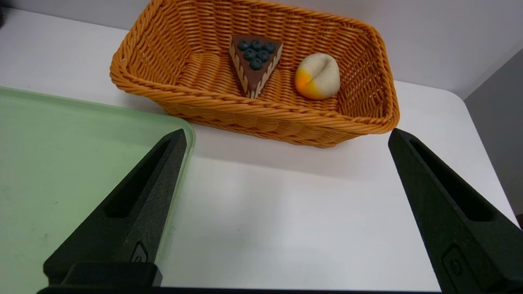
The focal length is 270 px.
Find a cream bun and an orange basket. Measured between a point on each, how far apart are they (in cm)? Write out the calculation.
Cream bun: pixel (317, 76), depth ≈ 35.3 cm
Orange basket: pixel (262, 114), depth ≈ 25.4 cm
Gap in the image plane ≈ 9.8 cm
Depth gap = 35.3 - 25.4 = 9.9 cm
Distance = √(gap in the image plane² + depth gap²) = √(9.8² + 9.9²) = 13.9 cm
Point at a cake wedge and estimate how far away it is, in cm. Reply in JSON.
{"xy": [255, 61], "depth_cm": 32.7}
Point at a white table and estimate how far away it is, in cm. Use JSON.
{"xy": [286, 212], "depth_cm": 28.9}
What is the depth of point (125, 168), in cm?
28.9
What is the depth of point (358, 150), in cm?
35.2
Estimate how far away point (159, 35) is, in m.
0.32
